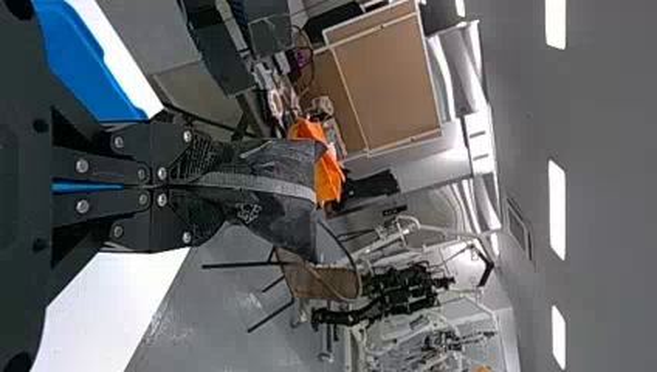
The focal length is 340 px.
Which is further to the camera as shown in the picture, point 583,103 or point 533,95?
point 533,95

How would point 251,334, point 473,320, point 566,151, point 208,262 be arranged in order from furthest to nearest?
point 473,320, point 566,151, point 251,334, point 208,262

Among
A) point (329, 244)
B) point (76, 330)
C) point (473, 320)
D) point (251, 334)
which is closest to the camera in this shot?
point (76, 330)

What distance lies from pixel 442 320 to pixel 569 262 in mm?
1714

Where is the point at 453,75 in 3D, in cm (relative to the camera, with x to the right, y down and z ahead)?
(161.2, -147.1, 450.0)

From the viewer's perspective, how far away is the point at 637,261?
2.719 meters

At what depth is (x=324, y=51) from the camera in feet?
11.188

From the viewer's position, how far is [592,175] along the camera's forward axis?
2963 millimetres

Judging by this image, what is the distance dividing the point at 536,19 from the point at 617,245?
216.8cm

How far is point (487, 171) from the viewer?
191.33 inches

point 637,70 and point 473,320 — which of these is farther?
point 473,320

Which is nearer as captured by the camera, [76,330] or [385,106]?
[76,330]

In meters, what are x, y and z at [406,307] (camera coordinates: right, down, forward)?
(0.675, 1.130, 3.080)

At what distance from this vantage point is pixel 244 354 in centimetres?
203.8

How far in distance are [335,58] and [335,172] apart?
2287 millimetres

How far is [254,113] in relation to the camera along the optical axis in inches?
49.14

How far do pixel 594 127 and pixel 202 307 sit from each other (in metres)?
3.245

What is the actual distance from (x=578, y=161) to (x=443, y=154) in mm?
2442

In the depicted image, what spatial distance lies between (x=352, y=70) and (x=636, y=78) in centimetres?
228.7

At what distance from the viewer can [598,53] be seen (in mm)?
2498

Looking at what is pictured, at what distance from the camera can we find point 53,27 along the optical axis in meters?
0.427

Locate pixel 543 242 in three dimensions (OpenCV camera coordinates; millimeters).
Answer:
(2682, 741, 4265)

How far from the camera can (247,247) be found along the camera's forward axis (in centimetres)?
245.7
